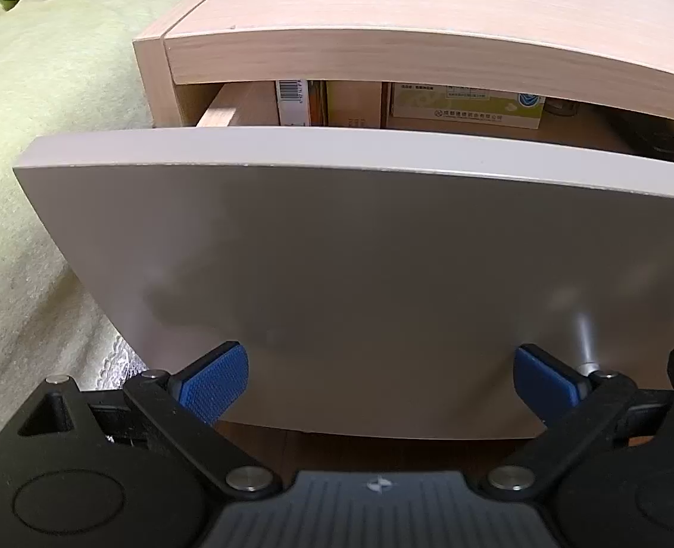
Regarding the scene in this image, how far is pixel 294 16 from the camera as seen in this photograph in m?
0.166

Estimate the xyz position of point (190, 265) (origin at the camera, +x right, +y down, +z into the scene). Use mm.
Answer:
(-44, -2, 131)

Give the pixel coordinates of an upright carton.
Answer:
[295,102]

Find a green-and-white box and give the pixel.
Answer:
(464, 106)

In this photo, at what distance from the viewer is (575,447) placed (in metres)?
0.066

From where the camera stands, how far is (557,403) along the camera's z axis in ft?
0.342

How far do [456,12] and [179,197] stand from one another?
0.143 metres

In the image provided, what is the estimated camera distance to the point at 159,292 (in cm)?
14.5

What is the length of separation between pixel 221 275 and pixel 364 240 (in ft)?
0.154

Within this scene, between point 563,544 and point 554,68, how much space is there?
17.0 cm

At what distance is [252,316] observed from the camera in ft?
0.478

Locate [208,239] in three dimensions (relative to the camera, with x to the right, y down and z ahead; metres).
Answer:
(-0.036, -0.009, 0.121)

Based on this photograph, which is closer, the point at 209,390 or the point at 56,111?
the point at 209,390

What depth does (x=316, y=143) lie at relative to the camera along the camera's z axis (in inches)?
3.98

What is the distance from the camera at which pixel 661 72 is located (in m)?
0.140

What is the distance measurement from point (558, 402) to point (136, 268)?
5.22 inches

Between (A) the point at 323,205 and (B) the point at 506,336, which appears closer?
(A) the point at 323,205

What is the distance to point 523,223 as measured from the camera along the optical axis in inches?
3.95

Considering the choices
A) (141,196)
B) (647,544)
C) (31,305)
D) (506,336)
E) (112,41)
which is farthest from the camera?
(112,41)
